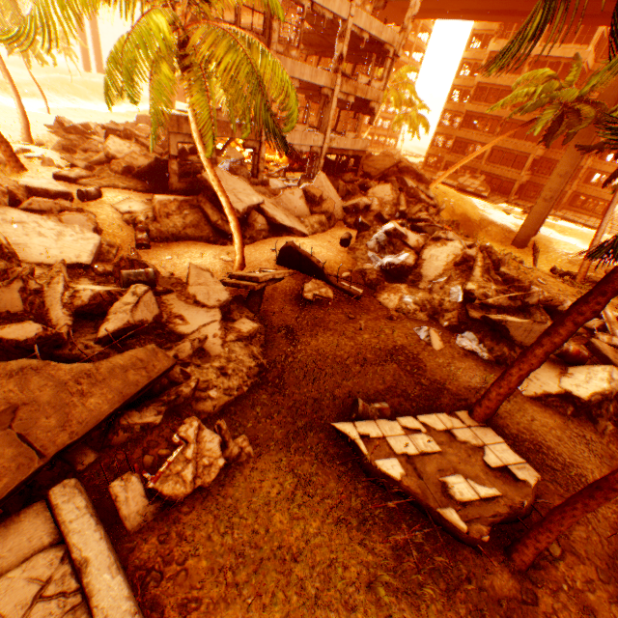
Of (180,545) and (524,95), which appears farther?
(524,95)

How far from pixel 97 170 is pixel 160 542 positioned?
18619 mm

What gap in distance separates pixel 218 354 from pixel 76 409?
340 centimetres

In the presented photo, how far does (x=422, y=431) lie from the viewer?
7.20 m

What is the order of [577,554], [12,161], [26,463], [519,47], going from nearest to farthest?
[26,463] → [519,47] → [577,554] → [12,161]

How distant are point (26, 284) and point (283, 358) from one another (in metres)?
6.03

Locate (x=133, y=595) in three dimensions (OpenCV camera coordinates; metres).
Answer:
(-2.16, 3.53, 3.81)

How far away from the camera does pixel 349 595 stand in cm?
429

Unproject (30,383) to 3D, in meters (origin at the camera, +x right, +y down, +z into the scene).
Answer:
(-4.36, 1.17, 4.84)

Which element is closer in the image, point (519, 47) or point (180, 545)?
point (180, 545)

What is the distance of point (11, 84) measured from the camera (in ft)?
62.2

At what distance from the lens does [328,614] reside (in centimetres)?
398

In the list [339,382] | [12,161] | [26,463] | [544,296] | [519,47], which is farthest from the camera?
[12,161]

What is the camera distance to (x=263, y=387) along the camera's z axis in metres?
8.12

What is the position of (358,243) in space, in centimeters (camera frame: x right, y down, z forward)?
(248, -325, 1539)

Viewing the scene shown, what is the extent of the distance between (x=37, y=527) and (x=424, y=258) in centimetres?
1410

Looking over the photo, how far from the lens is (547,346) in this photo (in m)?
5.97

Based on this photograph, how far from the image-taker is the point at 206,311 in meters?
8.67

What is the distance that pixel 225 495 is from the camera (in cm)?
509

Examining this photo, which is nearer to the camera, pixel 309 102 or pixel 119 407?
pixel 119 407

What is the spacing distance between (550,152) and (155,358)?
5182 cm

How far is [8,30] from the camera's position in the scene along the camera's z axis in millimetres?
6215

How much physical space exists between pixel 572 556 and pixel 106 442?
859cm
